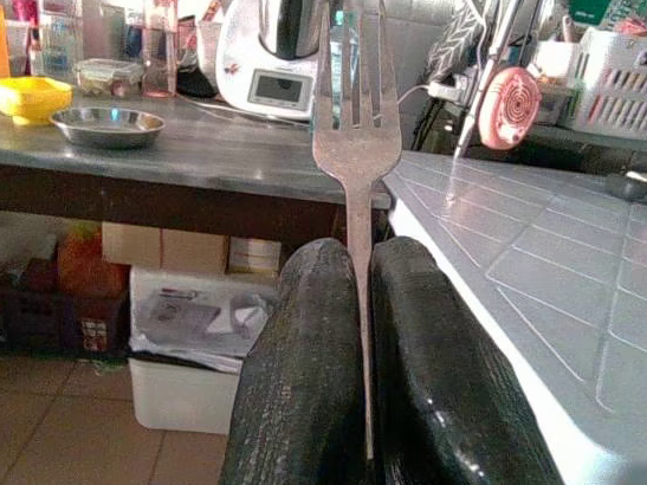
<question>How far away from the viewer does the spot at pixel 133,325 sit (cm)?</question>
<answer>The camera is 102.5 centimetres from the spot at pixel 133,325.</answer>
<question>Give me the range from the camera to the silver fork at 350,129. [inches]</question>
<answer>That's 5.0 inches.</answer>
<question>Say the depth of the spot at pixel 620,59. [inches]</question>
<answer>Estimated at 35.6 inches.</answer>
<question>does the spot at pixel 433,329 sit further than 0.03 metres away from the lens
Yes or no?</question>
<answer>yes</answer>
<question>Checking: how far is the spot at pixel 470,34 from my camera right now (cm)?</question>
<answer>101.6 centimetres, roughly.</answer>
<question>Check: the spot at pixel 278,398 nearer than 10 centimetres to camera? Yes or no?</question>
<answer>yes</answer>
